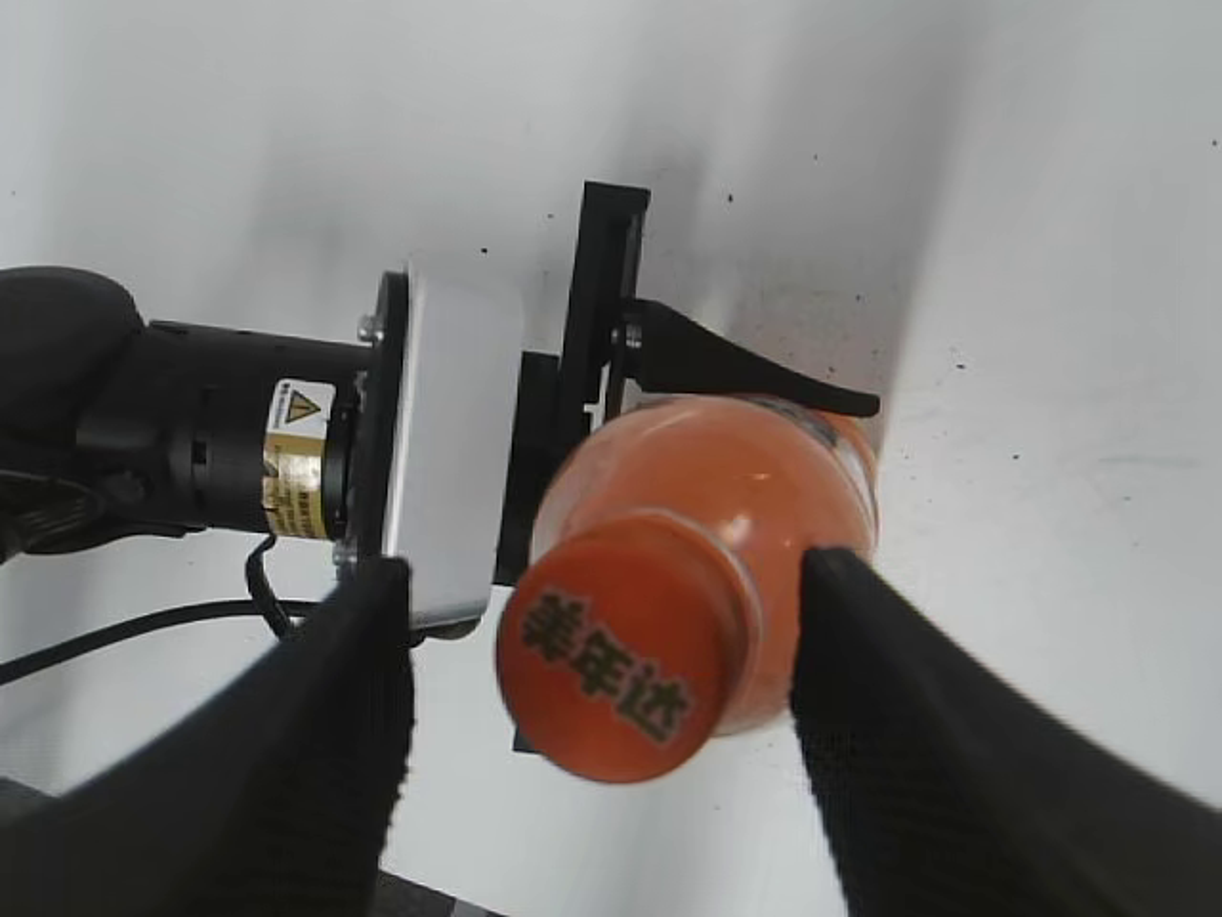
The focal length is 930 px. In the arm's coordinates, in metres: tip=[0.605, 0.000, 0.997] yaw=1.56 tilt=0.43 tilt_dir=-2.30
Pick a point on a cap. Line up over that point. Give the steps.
Cap: at (623, 654)
Spot straight below the gripper: (606, 620)
Gap right in the picture ≈ 0.007 m
Gap up in the picture ≈ 0.002 m
Picture right, in the arm's axes = (cos(yaw), sin(yaw)) = (cos(1.56), sin(1.56)) = (0.011, 1.000)
Picture up, in the arm's axes = (-sin(yaw), cos(yaw)) = (-1.000, 0.011)
Move = gap right × picture right + gap up × picture up = 0.007 × (0.011, 1.000) + 0.002 × (-1.000, 0.011) = (-0.002, 0.007) m
Target = tip + move = (0.605, 0.000) + (-0.002, 0.007) = (0.603, 0.007) m
Distance to move = √((-0.002)² + 0.007²) = 0.007 m
Already lined up (within 0.02 m)? 0.007 < 0.02, so yes
